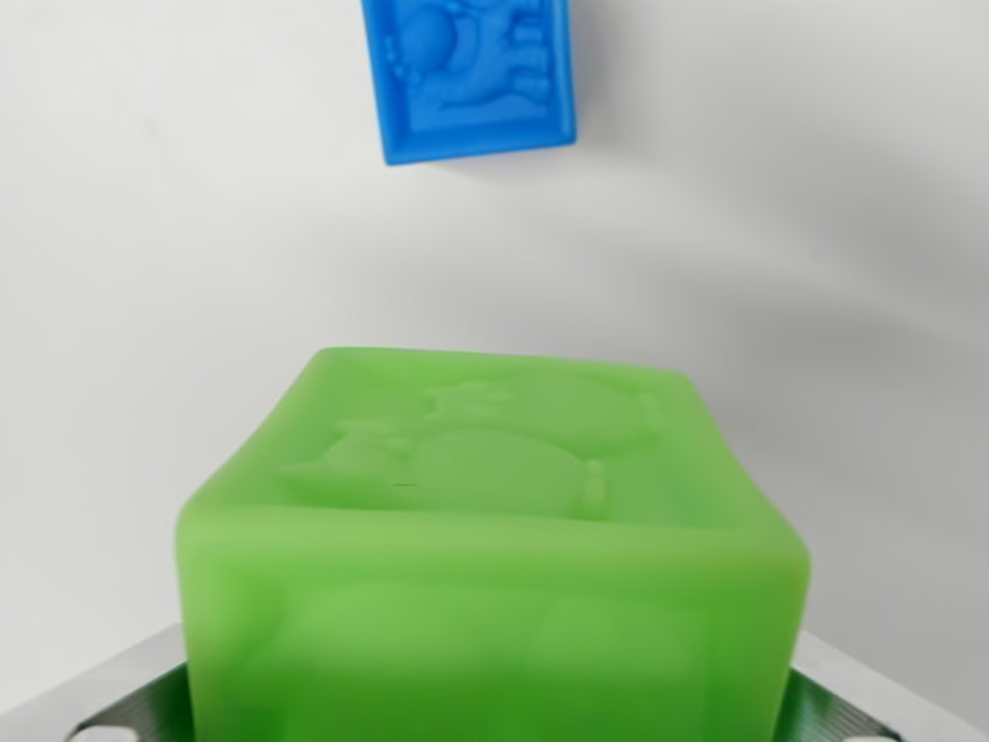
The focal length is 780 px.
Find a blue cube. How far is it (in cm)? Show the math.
Position in the image: (472, 73)
Endpoints: (375, 82), (569, 68)
Apparent size = sqrt((569 - 375)**2 + (82 - 68)**2) = 195 px
Physical size ~ 5.3 cm
Distance from the camera = focal length * physical size / apparent size = 780 * 5.3 / 195 = 21.2 cm
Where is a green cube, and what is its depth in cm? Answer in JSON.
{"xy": [458, 547], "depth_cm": 7.0}
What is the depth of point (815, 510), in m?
0.297
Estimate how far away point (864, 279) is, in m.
0.275
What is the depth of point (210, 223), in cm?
27.2
